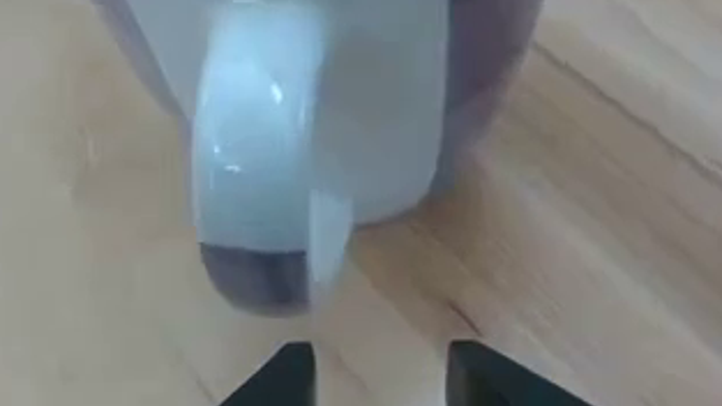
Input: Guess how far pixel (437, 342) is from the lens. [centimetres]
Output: Depth: 16.2 centimeters.
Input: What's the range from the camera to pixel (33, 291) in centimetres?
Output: Close to 17.6 centimeters.
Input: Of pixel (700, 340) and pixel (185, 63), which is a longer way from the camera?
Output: That would be pixel (700, 340).
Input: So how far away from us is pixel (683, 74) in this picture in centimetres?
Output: 19.3 centimeters, roughly.
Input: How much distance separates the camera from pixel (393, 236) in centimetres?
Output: Depth: 17.6 centimeters.
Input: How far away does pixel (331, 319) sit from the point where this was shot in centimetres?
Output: It's about 16.7 centimeters away.
